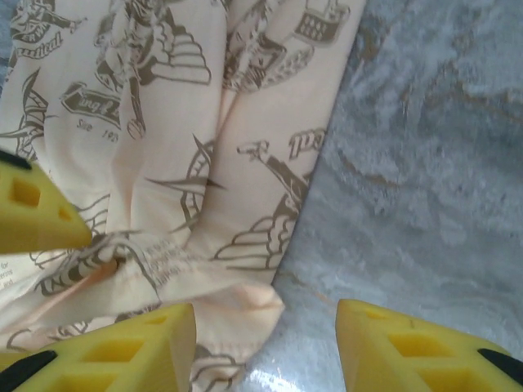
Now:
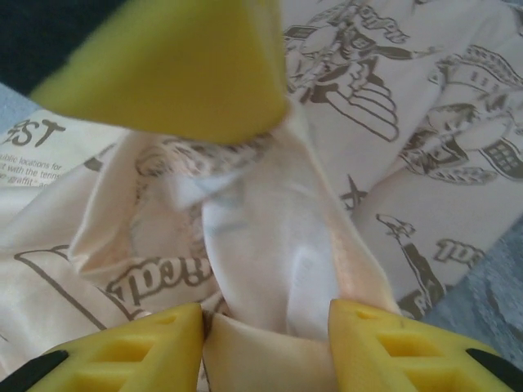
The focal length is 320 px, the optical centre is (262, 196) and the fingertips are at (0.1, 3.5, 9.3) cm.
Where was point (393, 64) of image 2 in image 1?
[184, 6]
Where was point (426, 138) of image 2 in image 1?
[240, 57]
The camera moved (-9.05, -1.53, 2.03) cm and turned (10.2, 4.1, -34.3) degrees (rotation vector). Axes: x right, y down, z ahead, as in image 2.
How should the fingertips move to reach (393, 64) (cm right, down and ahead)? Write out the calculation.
Same point in image 1: (184, 6)
Lens distortion: small
Corrected for the turn = (184, 6) rotated by (-10.2, -4.1, 34.3) degrees = (265, 57)
Disparity in x = 265 - 393 = -128 px
Pixels from centre = 265 - 262 = 3 px
Depth = (focal length * move right - pixels from centre * move ahead) / disparity = (320 * (-9.05) - 3 * 2.03) / (-128) = (-2896 - 6.09) / (-128) = -2902.09 / (-128) = 22.7 cm
Right of the camera = (x - centre x) * depth / focal length = (393 - 262) * 22.7 / 320 = 9.3 cm
Down from the camera = (y - centre y) * depth / focal length = (64 - 196) * 22.7 / 320 = -9.4 cm
Offset = (right, down, depth) - fingertips = (9.3, -9.4, 22.7) - (0.1, 3.5, 9.3) = (9.2, -12.9, 13.4) cm
Is that point where the fingertips would close? no
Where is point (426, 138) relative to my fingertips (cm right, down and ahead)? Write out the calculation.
Same point in image 1: (240, 57)
Lens distortion: small
Corrected for the turn = (240, 57) rotated by (-10.2, -4.1, 34.3) degrees = (282, 122)
Disparity in x = 282 - 426 = -144 px
Pixels from centre = 282 - 262 = 20 px
Depth = (focal length * move right - pixels from centre * move ahead) / disparity = (320 * (-9.05) - 20 * 2.03) / (-144) = (-2896 - 40.6) / (-144) = -2936.6 / (-144) = 20.4 cm
Right of the camera = (x - centre x) * depth / focal length = (426 - 262) * 20.4 / 320 = 10.5 cm
Down from the camera = (y - centre y) * depth / focal length = (138 - 196) * 20.4 / 320 = -3.7 cm
Offset = (right, down, depth) - fingertips = (10.5, -3.7, 20.4) - (0.1, 3.5, 9.3) = (10.4, -7.2, 11.1) cm
Is that point where the fingertips would close? no
